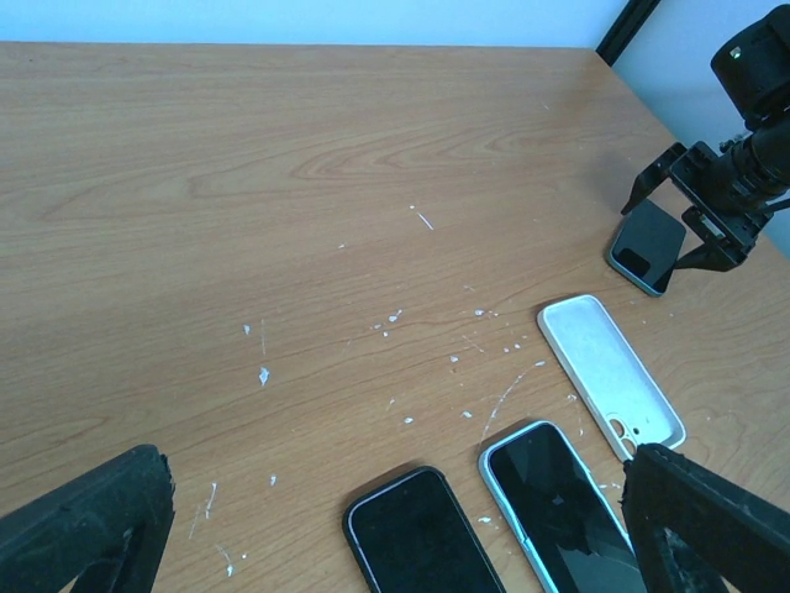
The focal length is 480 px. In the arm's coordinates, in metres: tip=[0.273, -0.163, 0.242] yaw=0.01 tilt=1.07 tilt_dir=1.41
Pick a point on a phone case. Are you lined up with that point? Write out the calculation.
Phone case: at (632, 413)
Where the gripper would land if it went straight down: (276, 577)
Error right in the image ≈ 0.284 m
Error up in the image ≈ 0.132 m
Image right, in the arm's axes = (cos(yaw), sin(yaw)) = (cos(0.01), sin(0.01)) = (1.000, 0.010)
Image up, in the arm's axes = (-sin(yaw), cos(yaw)) = (-0.010, 1.000)
Move = error right × image right + error up × image up = 0.284 × (1.000, 0.010) + 0.132 × (-0.010, 1.000) = (0.283, 0.135) m
Target = tip + move = (0.273, -0.163) + (0.283, 0.135) = (0.556, -0.028) m
Distance to move = √(0.283² + 0.135²) = 0.314 m
Lined up (within 0.02 m)? 0.314 ≥ 0.02, so no
